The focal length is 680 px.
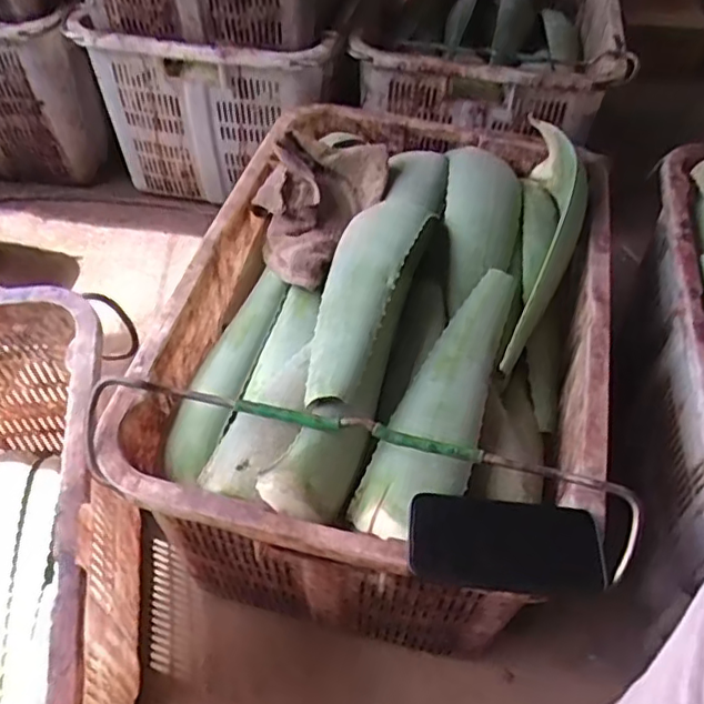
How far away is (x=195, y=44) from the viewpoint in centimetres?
116.9

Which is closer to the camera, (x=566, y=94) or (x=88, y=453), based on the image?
(x=88, y=453)

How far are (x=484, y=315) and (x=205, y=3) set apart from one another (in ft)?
2.42

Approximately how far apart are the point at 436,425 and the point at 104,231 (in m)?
0.99

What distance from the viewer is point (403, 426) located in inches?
26.69

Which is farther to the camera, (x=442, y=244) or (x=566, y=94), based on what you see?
(x=566, y=94)

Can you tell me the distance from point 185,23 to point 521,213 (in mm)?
673

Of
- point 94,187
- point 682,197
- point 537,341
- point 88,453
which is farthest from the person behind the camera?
point 94,187

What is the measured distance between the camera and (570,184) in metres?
0.96

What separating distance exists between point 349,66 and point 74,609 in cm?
103.3

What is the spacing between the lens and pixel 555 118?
1.47 meters

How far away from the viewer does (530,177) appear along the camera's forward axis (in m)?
1.06

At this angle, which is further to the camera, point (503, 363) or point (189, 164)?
point (189, 164)

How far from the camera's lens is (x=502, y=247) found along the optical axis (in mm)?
955

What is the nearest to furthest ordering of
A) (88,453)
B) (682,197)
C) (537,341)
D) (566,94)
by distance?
(88,453) → (537,341) → (682,197) → (566,94)

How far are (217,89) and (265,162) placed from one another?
40.1 cm

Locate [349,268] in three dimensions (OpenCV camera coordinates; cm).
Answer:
(-0.3, -9.6, 77.4)

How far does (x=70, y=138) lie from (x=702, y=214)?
3.989 feet

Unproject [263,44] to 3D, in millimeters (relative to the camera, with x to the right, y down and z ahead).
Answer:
(-153, -532, 1173)

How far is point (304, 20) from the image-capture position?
3.739ft

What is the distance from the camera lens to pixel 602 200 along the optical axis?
996mm

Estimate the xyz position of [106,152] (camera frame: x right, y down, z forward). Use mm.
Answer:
(-534, -433, 1468)

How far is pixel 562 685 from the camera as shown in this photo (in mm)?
851
